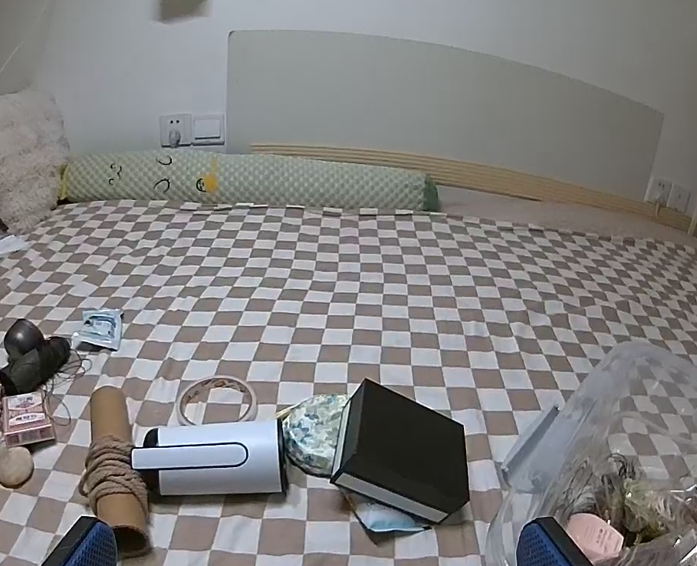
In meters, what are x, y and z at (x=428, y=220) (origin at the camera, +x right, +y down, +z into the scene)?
(0.174, -0.141, 1.031)

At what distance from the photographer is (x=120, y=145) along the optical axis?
3.660 feet

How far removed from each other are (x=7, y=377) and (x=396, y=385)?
47.1cm

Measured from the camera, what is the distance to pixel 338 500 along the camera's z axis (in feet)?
1.290

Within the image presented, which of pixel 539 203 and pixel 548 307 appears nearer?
pixel 548 307

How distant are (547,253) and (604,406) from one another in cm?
73.9

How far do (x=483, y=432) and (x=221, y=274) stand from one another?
1.582 feet

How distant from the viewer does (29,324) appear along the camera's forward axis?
52.2cm

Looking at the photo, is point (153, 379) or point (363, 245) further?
point (363, 245)

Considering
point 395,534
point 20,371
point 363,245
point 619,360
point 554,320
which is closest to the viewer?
point 619,360

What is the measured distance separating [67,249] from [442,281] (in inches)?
27.60

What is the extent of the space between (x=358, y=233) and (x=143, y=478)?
682 millimetres

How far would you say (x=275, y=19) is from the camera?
99.5 cm

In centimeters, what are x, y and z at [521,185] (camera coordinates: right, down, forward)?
(45.3, -27.4, 118.7)

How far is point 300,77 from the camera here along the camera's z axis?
41.85 inches

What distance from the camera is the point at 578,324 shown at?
2.323 feet

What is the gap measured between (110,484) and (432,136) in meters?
1.050

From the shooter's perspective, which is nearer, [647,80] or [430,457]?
[430,457]

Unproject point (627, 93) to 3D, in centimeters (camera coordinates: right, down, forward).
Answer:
(74.6, -55.3, 105.7)

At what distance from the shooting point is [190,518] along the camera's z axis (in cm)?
35.7

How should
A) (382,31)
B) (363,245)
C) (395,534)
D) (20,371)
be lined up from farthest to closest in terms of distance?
(382,31) > (363,245) > (20,371) > (395,534)

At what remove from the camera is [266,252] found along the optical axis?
2.766 ft

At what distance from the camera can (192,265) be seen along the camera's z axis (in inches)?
31.02
